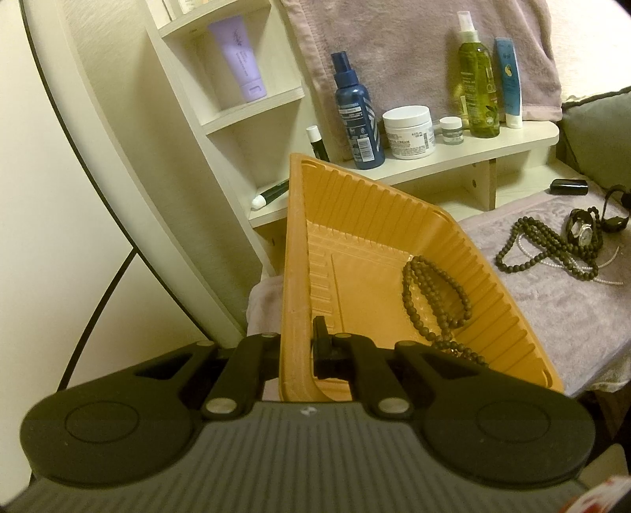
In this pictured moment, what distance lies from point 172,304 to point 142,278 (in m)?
0.078

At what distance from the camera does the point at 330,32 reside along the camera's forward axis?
294 mm

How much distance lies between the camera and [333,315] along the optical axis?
214 mm

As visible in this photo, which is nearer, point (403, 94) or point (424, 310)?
point (424, 310)

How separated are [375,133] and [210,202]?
27.9 centimetres

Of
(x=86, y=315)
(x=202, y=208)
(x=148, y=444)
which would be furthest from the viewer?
(x=202, y=208)

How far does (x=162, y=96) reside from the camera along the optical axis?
0.350 m

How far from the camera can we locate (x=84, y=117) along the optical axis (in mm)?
296

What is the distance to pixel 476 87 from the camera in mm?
295

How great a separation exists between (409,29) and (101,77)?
445 millimetres

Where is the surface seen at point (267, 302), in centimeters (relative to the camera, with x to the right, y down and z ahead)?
(-5.4, 7.0, 37.2)

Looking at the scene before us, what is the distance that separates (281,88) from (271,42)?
0.219 feet

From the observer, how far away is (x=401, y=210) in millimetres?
328

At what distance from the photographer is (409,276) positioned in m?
0.304

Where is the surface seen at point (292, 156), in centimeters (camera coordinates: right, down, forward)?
(-1.6, -9.0, 28.1)

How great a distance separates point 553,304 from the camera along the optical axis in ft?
0.723

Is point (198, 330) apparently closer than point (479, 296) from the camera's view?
No
